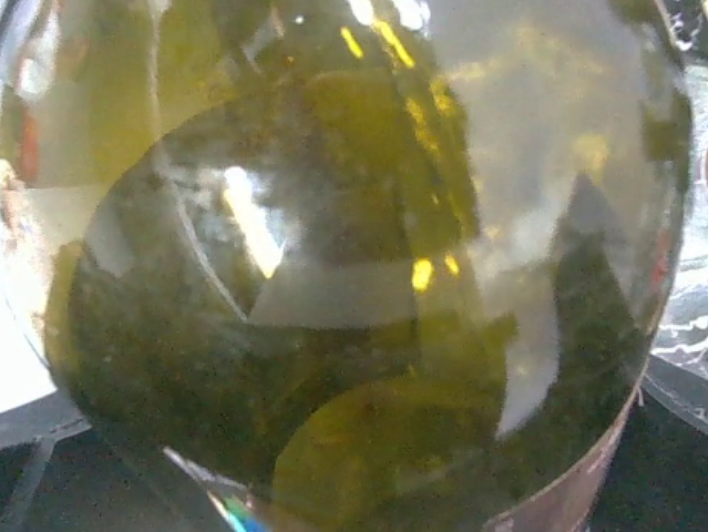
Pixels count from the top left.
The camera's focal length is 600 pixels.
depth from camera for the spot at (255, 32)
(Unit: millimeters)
approx. 59 millimeters

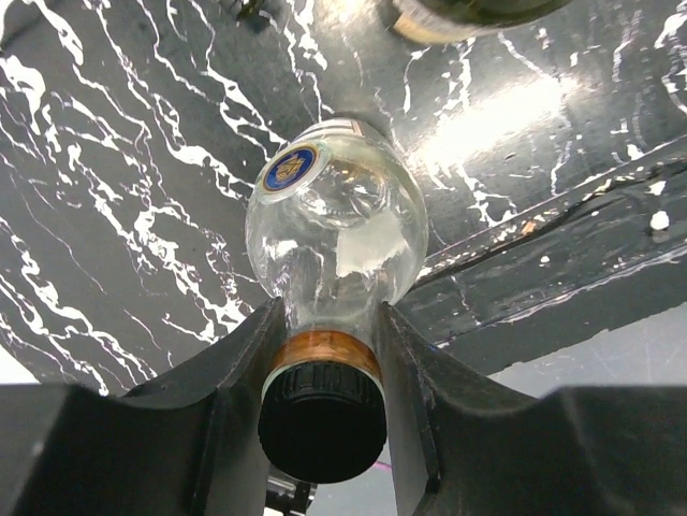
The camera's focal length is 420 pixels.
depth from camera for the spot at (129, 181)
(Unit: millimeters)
approx. 358 millimeters

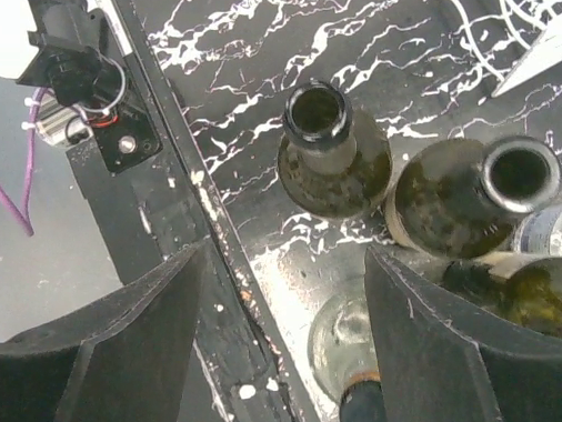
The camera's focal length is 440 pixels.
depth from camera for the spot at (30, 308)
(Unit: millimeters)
approx. 516 millimeters

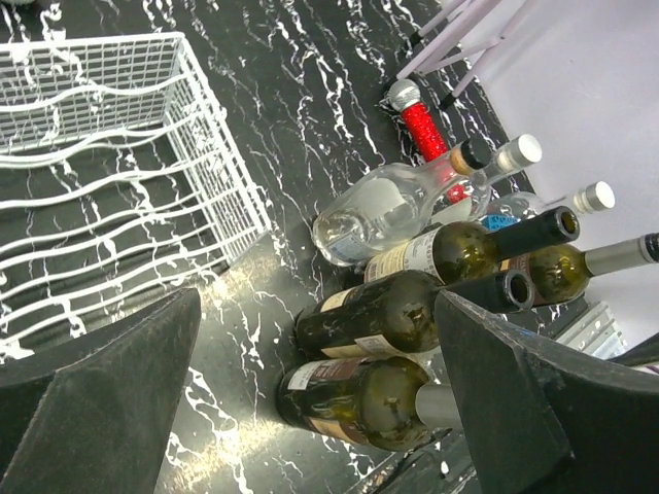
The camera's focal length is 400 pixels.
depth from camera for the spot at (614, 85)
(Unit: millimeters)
approx. 667 millimeters

